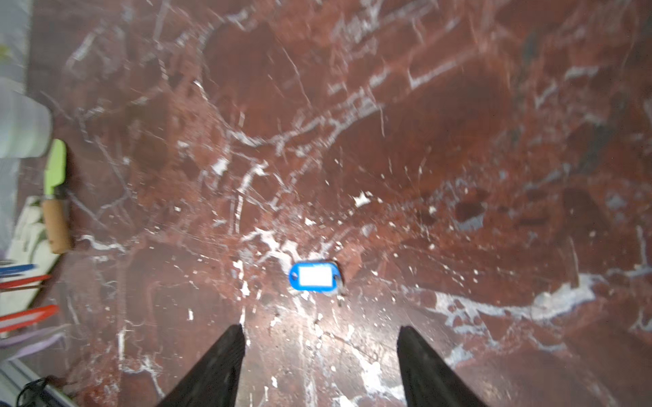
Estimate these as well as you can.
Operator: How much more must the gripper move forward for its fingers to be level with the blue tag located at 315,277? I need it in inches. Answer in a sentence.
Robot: That'd be 3.4 inches.
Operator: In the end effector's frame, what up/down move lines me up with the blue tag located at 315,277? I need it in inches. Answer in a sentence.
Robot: The gripper should go 2.0 inches down.
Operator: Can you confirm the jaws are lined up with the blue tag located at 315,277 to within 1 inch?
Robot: nope
